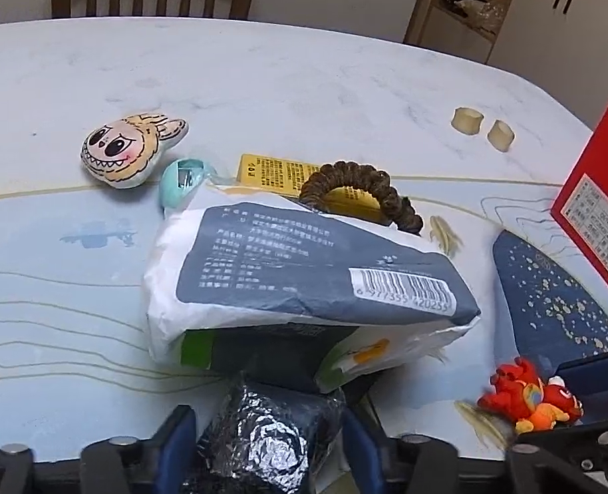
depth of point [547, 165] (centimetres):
43.6
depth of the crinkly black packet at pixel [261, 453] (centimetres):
12.8
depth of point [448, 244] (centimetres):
29.2
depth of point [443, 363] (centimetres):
22.1
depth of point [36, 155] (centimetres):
26.4
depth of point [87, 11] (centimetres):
93.0
